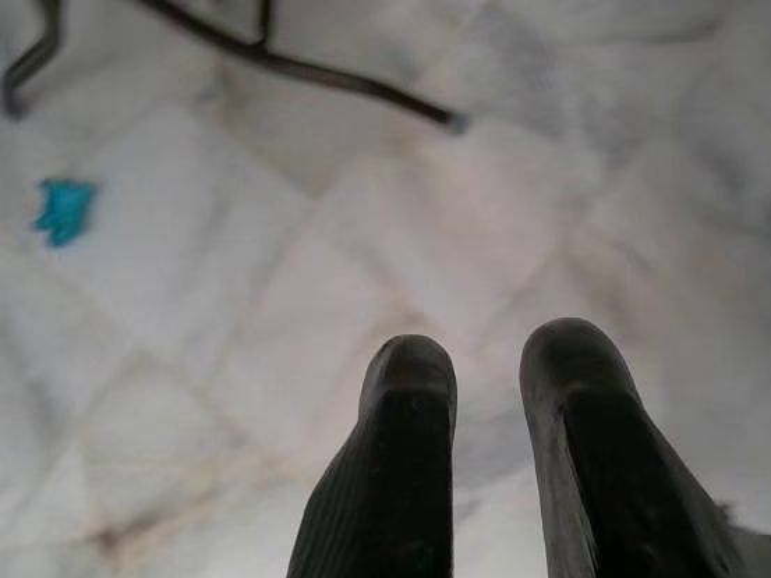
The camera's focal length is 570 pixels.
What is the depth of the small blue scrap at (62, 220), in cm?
83.0
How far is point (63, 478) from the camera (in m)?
0.792
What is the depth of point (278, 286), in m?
0.754
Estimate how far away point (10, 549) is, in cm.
78.9
